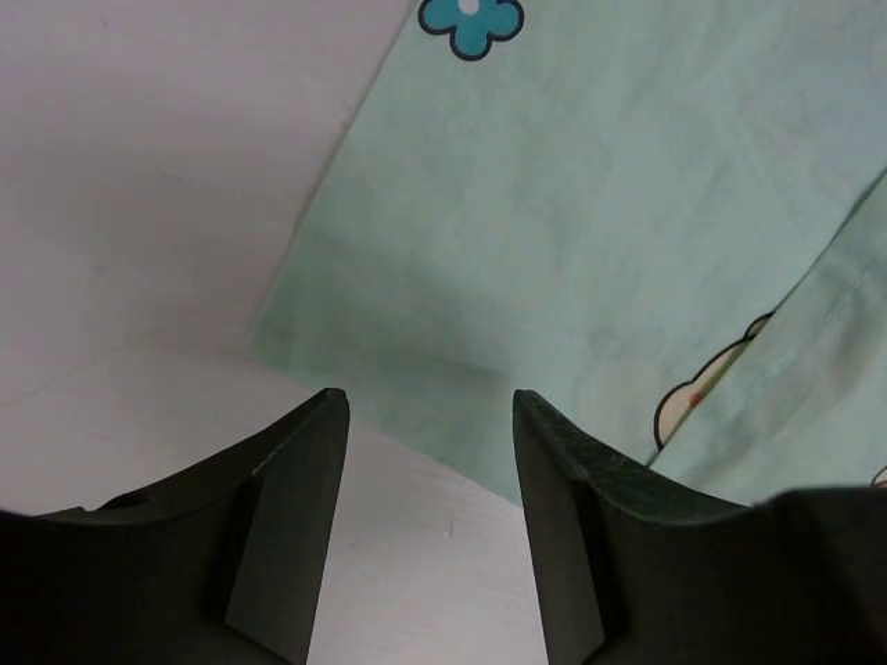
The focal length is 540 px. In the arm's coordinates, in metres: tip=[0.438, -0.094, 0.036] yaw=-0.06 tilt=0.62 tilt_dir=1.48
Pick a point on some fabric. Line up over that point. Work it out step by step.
Fabric: at (571, 194)
Spot straight below the gripper: (426, 381)
Error right in the image ≈ 0.040 m
Error up in the image ≈ 0.054 m
Image right, in the arm's axes = (cos(yaw), sin(yaw)) = (cos(-0.06), sin(-0.06)) = (0.998, -0.060)
Image up, in the arm's axes = (-sin(yaw), cos(yaw)) = (0.060, 0.998)
Move = error right * image right + error up * image up = 0.040 * (0.998, -0.060) + 0.054 * (0.060, 0.998) = (0.043, 0.051) m
Target = tip + move = (0.438, -0.094) + (0.043, 0.051) = (0.481, -0.043) m
Length of the move = sqrt(0.043^2 + 0.051^2) = 0.067 m
Lined up to begin with (within 0.02 m)? 0.067 >= 0.02, so no
